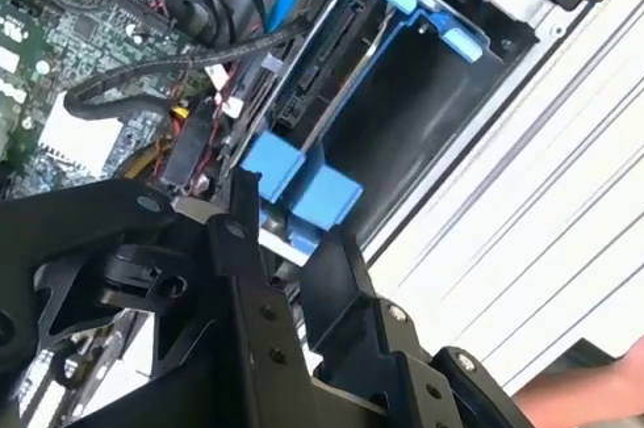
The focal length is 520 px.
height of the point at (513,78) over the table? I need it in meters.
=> about 0.158 m
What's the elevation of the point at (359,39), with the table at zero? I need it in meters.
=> about 0.140 m
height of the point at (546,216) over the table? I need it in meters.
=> about 0.000 m
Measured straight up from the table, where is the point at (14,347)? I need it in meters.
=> about 0.305 m
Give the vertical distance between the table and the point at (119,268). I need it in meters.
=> about 0.267 m
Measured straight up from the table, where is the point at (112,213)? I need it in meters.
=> about 0.266 m
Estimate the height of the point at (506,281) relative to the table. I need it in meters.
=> about 0.000 m
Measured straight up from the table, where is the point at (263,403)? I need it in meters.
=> about 0.303 m
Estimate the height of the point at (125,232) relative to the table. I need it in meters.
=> about 0.268 m
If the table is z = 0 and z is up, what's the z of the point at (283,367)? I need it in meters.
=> about 0.294 m
